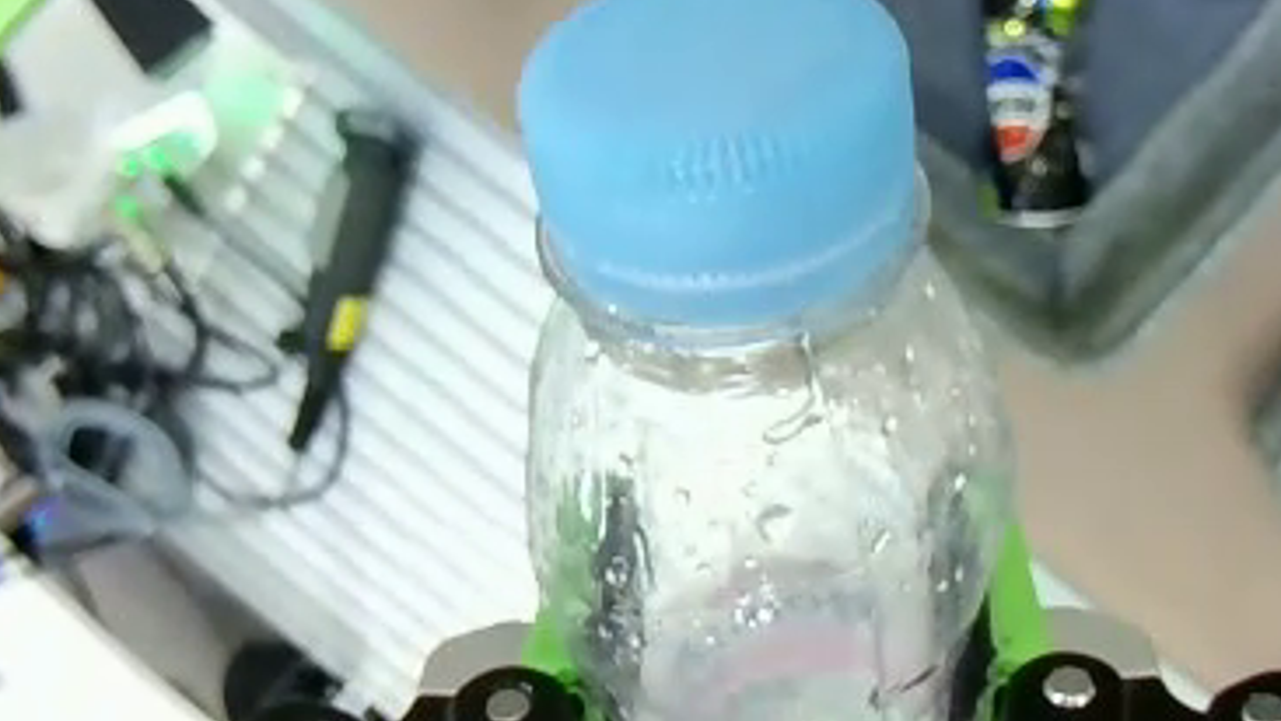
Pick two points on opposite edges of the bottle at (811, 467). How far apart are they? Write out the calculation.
Real size ≈ 4.4 cm
Edge pixels: (528, 474), (1008, 463)
Size in the image = √((1008 - 528)² + (474 - 463)²) = 480 px
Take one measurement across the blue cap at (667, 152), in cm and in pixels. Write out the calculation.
Real size ≈ 2.9 cm
Edge pixels: (534, 166), (911, 128)
Size in the image = √((911 - 534)² + (166 - 128)²) = 379 px
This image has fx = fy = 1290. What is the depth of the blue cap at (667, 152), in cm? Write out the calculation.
Depth = focal length × real size / size in the image = 1290 × 2.9 / 379 = 9.9 cm
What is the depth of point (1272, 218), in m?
0.567
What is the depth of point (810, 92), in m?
0.093
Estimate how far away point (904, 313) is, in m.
0.107
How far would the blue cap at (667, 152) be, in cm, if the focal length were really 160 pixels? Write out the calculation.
Depth = focal length × real size / size in the image = 160 × 2.9 / 379 = 1.2 cm
